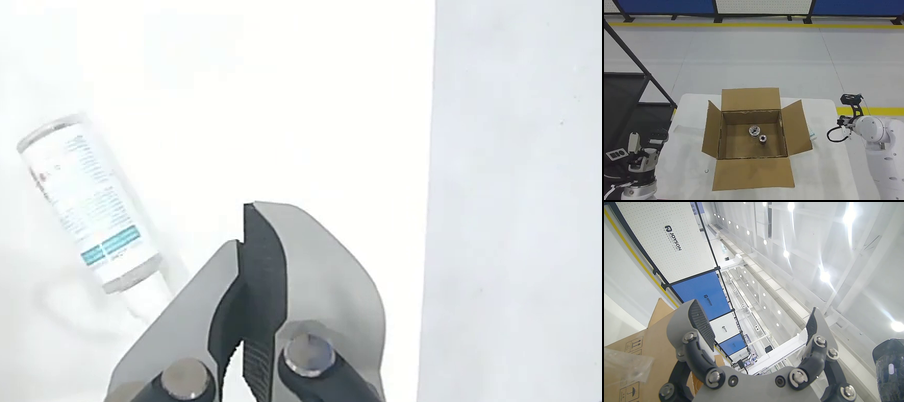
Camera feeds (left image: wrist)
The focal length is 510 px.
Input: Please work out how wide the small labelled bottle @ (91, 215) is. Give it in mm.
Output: Something like 47 mm.
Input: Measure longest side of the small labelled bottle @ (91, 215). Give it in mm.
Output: Around 111 mm long.
